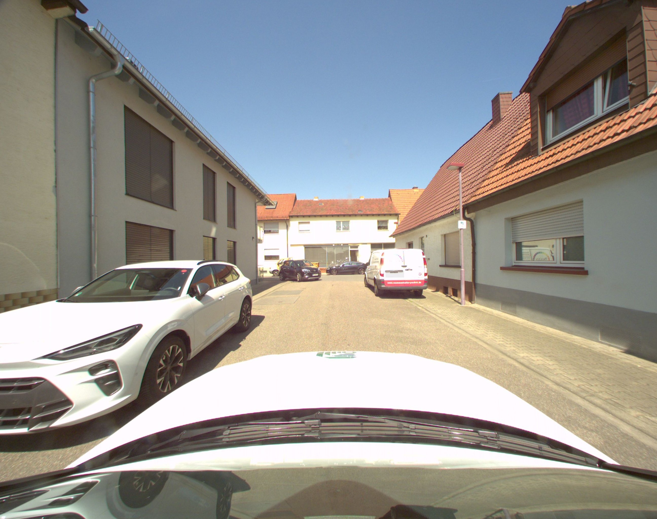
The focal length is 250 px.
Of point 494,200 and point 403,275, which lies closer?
point 494,200

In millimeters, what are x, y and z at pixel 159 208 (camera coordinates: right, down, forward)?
(-5123, -1436, 7261)

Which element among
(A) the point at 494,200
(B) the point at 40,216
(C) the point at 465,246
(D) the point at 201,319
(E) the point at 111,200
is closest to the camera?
(D) the point at 201,319

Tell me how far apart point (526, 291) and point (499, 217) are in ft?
7.03

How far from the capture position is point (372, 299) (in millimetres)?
8998

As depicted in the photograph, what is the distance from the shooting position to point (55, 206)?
4.50 metres

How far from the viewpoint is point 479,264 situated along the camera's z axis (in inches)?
311

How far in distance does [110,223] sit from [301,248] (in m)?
22.5

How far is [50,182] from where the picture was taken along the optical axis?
14.5 ft

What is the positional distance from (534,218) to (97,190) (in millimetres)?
9882

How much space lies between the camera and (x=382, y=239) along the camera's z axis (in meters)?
28.0

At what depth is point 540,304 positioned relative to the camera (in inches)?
217

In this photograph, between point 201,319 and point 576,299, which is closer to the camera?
point 201,319

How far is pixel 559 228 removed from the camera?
17.3ft

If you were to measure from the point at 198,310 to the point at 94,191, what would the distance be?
4.07 m

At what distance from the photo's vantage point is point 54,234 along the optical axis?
450cm

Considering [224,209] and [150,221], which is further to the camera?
[224,209]

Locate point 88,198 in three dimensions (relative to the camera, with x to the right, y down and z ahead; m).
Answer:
(-5.09, -1.23, 5.11)

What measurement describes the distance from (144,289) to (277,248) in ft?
78.5

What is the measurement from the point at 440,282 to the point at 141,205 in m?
10.9

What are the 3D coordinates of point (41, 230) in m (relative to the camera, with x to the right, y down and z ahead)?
(-5.08, -0.47, 4.28)

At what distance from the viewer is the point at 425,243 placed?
12324 mm

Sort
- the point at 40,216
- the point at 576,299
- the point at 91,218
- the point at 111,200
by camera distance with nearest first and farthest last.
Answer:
the point at 40,216, the point at 576,299, the point at 91,218, the point at 111,200
